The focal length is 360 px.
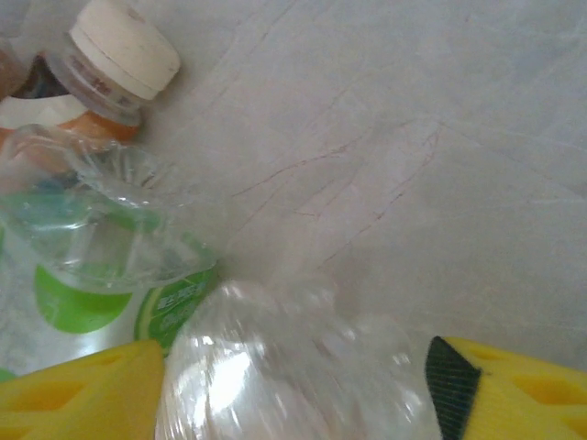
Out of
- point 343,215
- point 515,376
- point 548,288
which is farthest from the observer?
point 343,215

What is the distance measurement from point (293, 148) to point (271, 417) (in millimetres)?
87

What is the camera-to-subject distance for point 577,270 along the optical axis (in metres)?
0.089

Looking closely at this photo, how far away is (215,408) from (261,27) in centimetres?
13.0

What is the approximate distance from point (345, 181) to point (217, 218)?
50 mm

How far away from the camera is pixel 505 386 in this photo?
0.212 ft

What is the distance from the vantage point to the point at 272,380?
11.6 cm

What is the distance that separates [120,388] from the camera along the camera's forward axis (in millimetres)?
73

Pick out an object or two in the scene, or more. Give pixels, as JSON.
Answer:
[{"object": "crushed clear bottle", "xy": [293, 368]}]

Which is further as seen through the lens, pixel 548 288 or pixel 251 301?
pixel 251 301

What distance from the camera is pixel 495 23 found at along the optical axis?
0.301ft

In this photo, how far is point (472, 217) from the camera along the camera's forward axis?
98mm

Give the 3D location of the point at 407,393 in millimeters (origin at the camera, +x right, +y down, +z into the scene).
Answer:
(36, 52, 109)

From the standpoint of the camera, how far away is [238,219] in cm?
13.0

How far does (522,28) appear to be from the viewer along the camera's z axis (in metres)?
0.090

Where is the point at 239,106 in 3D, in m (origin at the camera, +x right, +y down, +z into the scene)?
(-0.017, -0.040, 0.126)

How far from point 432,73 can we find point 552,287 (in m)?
0.064

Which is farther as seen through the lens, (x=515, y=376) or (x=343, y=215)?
(x=343, y=215)
